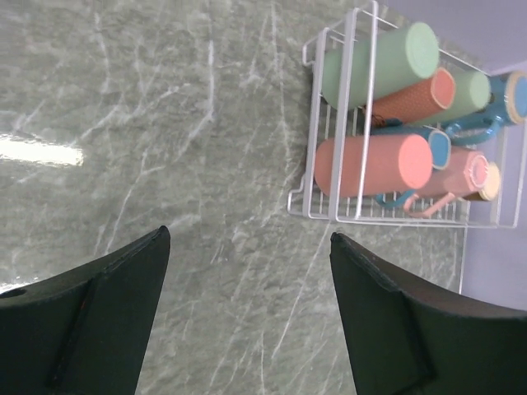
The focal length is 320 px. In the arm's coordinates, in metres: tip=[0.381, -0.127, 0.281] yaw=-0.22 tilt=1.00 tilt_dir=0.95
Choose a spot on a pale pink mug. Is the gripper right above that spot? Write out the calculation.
Pale pink mug: at (464, 177)
Going straight down, the gripper lands at: (141, 214)
Offset right in the image ≈ 0.395 m
Offset up in the image ≈ 0.052 m
Image right, in the arm's axes = (cos(yaw), sin(yaw)) = (cos(-0.22), sin(-0.22)) = (0.976, -0.218)
Image up, in the arm's axes = (-sin(yaw), cos(yaw)) = (0.218, 0.976)
Move = offset right × image right + offset up × image up = 0.395 × (0.976, -0.218) + 0.052 × (0.218, 0.976) = (0.397, -0.035) m
Target = tip + move = (0.381, -0.127) + (0.397, -0.035) = (0.778, -0.162) m
Distance to move = √(0.397² + (-0.035)²) = 0.399 m
Lined up (within 0.02 m)? 0.399 ≥ 0.02, so no
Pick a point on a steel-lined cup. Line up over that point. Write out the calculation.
Steel-lined cup: at (399, 160)
Going straight down, the gripper lands at: (141, 214)
Offset right in the image ≈ 0.227 m
Offset up in the image ≈ 0.061 m
Image right, in the arm's axes = (cos(yaw), sin(yaw)) = (cos(-0.22), sin(-0.22)) = (0.976, -0.218)
Image up, in the arm's axes = (-sin(yaw), cos(yaw)) = (0.218, 0.976)
Move = offset right × image right + offset up × image up = 0.227 × (0.976, -0.218) + 0.061 × (0.218, 0.976) = (0.235, 0.010) m
Target = tip + move = (0.381, -0.127) + (0.235, 0.010) = (0.616, -0.117) m
Distance to move = √(0.235² + 0.010²) = 0.235 m
Lined up to begin with (within 0.02 m)? 0.235 ≥ 0.02, so no
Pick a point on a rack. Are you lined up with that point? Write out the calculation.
Rack: at (308, 202)
Going straight down, the gripper lands at: (141, 214)
Offset right in the image ≈ 0.202 m
Offset up in the image ≈ 0.015 m
Image right, in the arm's axes = (cos(yaw), sin(yaw)) = (cos(-0.22), sin(-0.22)) = (0.976, -0.218)
Image up, in the arm's axes = (-sin(yaw), cos(yaw)) = (0.218, 0.976)
Move = offset right × image right + offset up × image up = 0.202 × (0.976, -0.218) + 0.015 × (0.218, 0.976) = (0.200, -0.029) m
Target = tip + move = (0.381, -0.127) + (0.200, -0.029) = (0.581, -0.156) m
Distance to move = √(0.200² + (-0.029)²) = 0.202 m
Lined up (within 0.02 m)? 0.202 ≥ 0.02, so no
